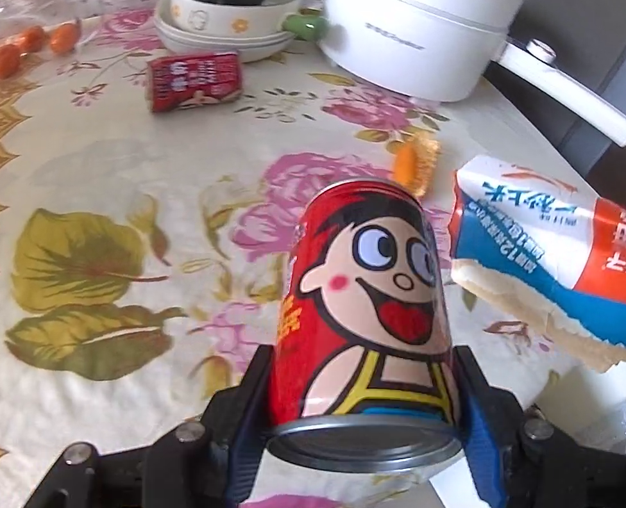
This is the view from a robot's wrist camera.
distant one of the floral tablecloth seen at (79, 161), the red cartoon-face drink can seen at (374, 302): floral tablecloth
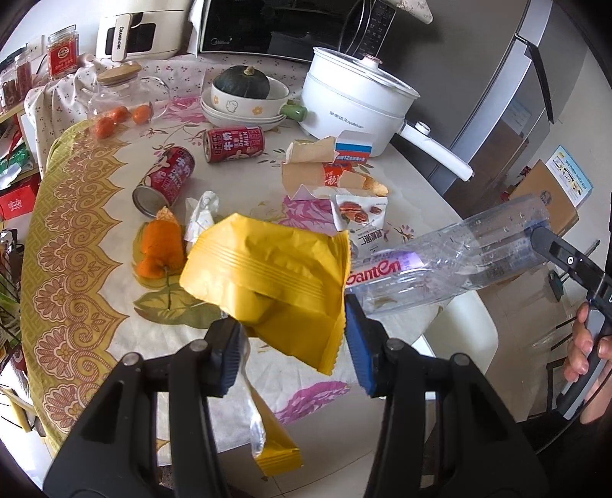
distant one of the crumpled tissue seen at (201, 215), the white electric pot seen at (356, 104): white electric pot
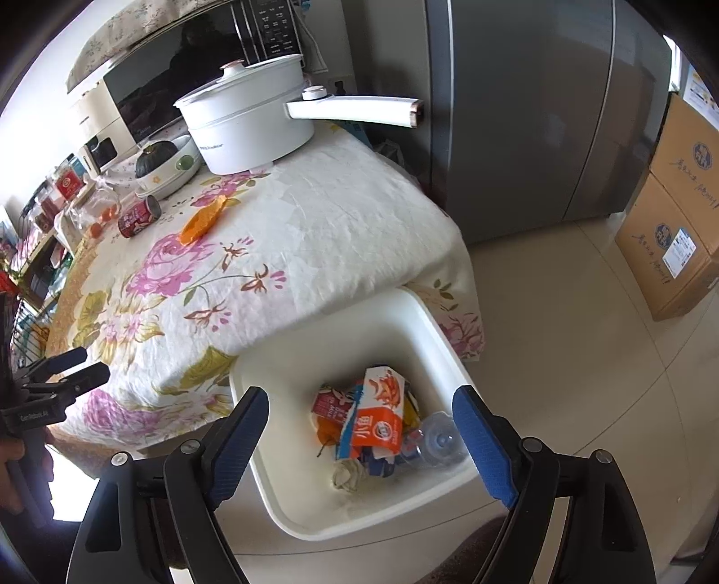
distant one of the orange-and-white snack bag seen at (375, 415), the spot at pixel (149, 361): orange-and-white snack bag seen at (375, 415)
